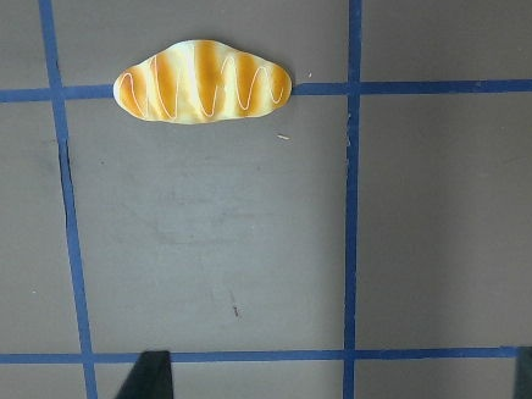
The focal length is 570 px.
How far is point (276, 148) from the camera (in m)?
0.474
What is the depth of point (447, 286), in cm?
50.9
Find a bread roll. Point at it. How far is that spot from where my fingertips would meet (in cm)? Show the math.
Where the fingertips would meet: at (343, 361), depth ≈ 15.9 cm
Bread roll: at (204, 86), depth ≈ 42.5 cm
Forward = object depth - fingertip depth = 42.5 - 15.9 = 26.6 cm
Right of the fingertips ≈ -8.5 cm
Down from the fingertips ≈ -14.0 cm
Straight-line distance = sqrt(forward^2 + right^2 + down^2) = sqrt(26.6^2 + (-8.5)^2 + (-14.0)^2) = 31.2 cm
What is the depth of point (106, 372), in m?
0.532
